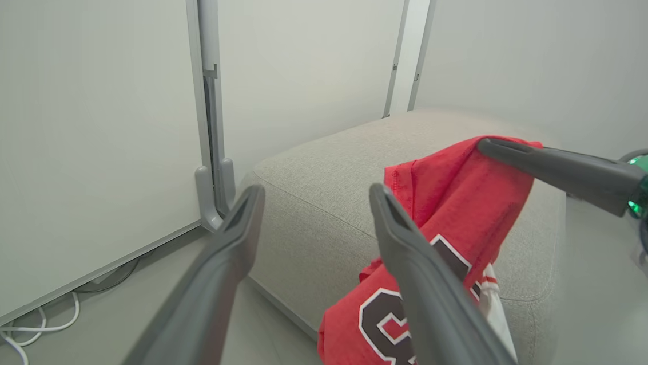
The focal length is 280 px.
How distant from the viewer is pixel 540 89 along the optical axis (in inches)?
41.87

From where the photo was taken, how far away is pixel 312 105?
1.039m

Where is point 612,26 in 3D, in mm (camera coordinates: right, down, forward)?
(981, -529, 866)

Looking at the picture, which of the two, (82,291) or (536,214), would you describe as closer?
(536,214)

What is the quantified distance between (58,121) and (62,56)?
0.370 ft

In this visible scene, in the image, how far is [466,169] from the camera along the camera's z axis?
0.186 m

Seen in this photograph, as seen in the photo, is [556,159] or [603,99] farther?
[603,99]

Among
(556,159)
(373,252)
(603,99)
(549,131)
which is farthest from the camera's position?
(549,131)

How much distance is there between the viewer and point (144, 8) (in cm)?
52.0

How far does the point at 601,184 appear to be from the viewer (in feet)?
0.418

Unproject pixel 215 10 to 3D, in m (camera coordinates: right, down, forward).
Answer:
(-0.253, -0.402, 0.628)

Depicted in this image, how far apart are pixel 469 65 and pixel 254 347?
131.9 centimetres

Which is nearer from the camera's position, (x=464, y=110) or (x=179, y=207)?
(x=179, y=207)

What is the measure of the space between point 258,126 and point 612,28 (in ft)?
4.062

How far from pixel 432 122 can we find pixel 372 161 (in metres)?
0.400

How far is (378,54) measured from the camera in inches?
50.35

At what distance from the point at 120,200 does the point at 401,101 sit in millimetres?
1310

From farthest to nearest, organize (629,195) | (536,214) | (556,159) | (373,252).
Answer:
(536,214) → (373,252) → (556,159) → (629,195)

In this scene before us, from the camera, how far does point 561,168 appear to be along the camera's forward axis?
0.144 m

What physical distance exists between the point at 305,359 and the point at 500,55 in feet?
4.224

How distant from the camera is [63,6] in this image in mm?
426

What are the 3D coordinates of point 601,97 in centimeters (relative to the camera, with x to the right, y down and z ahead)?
(100.8, -30.7, 95.3)

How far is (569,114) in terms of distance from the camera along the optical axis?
1.030 meters
